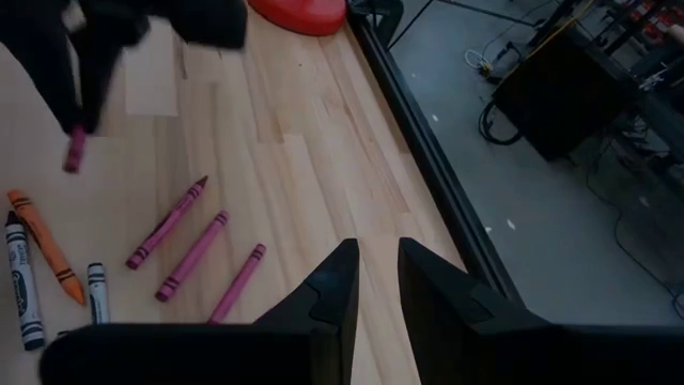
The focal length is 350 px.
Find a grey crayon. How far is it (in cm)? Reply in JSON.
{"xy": [15, 233], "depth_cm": 21.6}
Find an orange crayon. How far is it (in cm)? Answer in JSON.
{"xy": [19, 201], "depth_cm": 22.6}
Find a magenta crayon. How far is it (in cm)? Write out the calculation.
Location: (172, 218)
Edge pixels: (129, 267), (208, 177)
Size in the image = √((208 − 129)² + (267 − 177)²) = 120 px
True size ≈ 9.1 cm
Distance = focal length × true size ÷ size in the image = 350 × 9.1 ÷ 120 = 26.5 cm
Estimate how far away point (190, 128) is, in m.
0.315
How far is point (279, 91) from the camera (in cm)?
38.8
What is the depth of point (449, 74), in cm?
229.3
